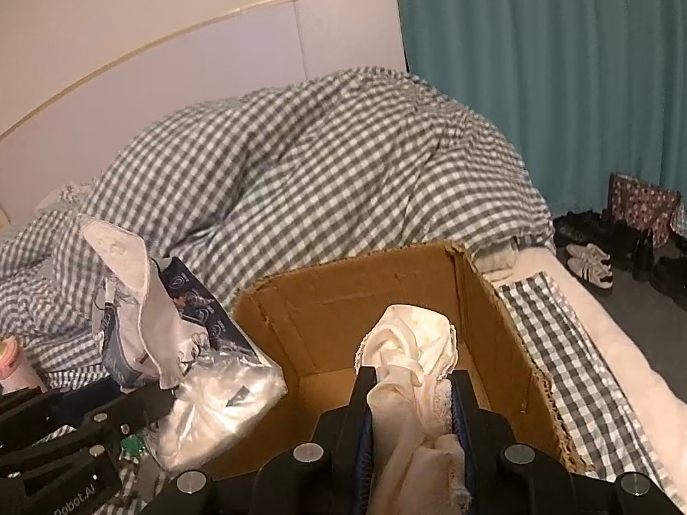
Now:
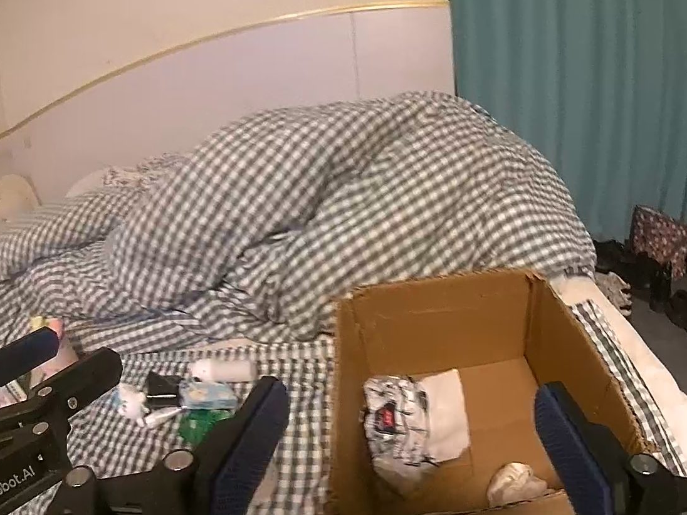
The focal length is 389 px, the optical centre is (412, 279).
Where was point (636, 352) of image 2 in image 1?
[599, 328]
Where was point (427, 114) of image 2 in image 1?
[351, 89]
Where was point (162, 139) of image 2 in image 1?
[118, 149]
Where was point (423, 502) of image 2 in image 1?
hidden
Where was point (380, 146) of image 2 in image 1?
[301, 128]
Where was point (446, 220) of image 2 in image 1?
[370, 198]
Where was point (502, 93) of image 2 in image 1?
[457, 67]
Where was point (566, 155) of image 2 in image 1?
[531, 126]
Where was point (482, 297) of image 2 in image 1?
[398, 278]
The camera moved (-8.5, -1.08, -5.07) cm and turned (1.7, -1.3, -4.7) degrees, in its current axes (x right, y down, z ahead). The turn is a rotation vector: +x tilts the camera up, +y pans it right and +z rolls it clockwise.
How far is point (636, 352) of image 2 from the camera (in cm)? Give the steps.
Same point in image 1: (599, 328)
Lens distortion: too large to triangulate
Depth: about 47.7 cm
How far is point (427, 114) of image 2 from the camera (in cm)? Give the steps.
Same point in image 1: (351, 89)
Lens distortion: too large to triangulate
Depth: about 61.1 cm
